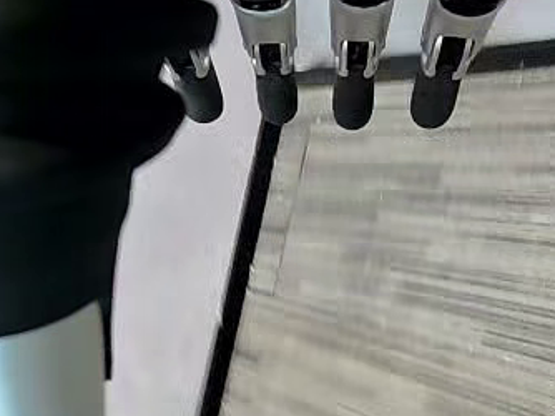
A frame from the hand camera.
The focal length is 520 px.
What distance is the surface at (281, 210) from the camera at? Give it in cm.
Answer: Approximately 94.3 centimetres
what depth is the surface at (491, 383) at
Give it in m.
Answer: Approximately 0.594 metres
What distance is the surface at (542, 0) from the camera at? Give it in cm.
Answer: Approximately 54.0 centimetres
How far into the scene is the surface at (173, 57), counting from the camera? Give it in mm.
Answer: Approximately 86 millimetres
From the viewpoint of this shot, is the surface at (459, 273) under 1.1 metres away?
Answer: Yes
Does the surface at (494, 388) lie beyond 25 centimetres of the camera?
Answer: Yes
